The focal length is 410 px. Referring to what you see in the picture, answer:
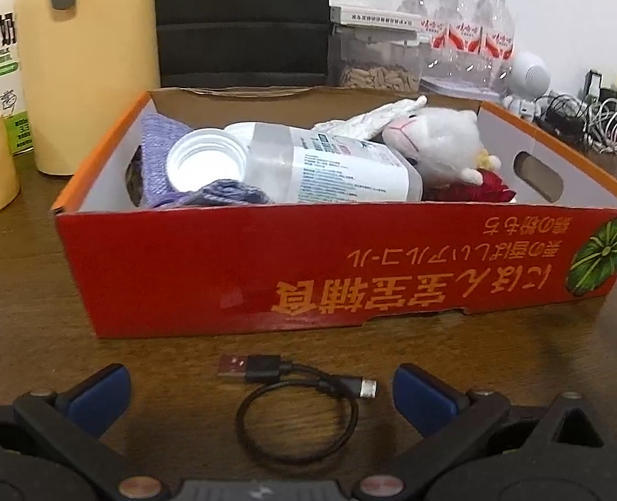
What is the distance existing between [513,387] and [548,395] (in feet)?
0.067

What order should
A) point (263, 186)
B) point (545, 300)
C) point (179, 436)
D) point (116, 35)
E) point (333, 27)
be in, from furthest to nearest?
1. point (333, 27)
2. point (116, 35)
3. point (545, 300)
4. point (263, 186)
5. point (179, 436)

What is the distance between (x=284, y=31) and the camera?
42.5 cm

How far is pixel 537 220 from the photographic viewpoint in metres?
0.176

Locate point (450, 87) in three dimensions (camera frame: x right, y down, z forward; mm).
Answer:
(189, -211, 486)

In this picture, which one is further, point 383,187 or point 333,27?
point 333,27

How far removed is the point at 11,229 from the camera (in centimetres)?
25.4

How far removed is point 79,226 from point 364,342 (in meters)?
0.135

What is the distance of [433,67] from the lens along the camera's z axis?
1.764 ft

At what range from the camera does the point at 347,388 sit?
15.9 cm

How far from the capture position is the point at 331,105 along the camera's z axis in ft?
1.168

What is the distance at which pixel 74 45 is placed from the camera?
268 millimetres

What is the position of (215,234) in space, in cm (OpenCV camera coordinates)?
(-3.4, -0.6, 15.1)

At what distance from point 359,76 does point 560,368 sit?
392mm

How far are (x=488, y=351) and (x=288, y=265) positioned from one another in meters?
0.111

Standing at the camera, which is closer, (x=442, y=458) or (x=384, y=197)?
(x=442, y=458)

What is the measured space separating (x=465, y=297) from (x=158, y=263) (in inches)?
5.81

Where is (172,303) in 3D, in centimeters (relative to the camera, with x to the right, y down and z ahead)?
(-5.8, 2.3, 16.9)

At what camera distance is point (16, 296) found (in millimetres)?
195

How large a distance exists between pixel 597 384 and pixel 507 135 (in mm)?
244

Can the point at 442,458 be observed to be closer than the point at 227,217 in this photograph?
Yes

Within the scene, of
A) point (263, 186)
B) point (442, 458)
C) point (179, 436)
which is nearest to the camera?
point (442, 458)

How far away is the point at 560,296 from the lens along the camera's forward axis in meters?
0.217
